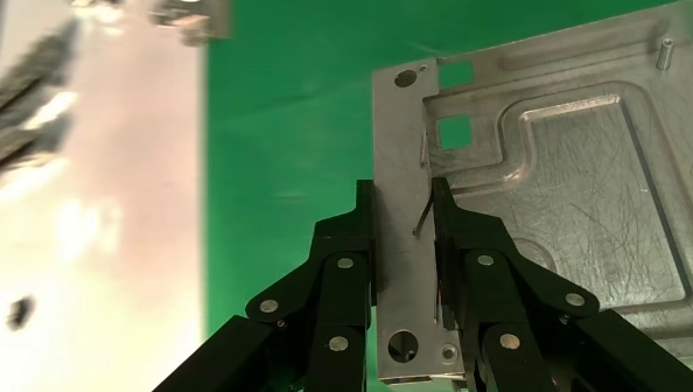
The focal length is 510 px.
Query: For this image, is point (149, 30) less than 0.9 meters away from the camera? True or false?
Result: true
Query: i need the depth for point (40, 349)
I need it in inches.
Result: approx. 23.1 inches
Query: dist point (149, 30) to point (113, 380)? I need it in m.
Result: approx. 0.412 meters
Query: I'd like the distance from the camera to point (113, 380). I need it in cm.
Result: approx. 53.1 centimeters
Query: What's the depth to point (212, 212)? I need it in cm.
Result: approx. 36.0 centimeters
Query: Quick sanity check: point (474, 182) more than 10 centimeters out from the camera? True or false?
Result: true
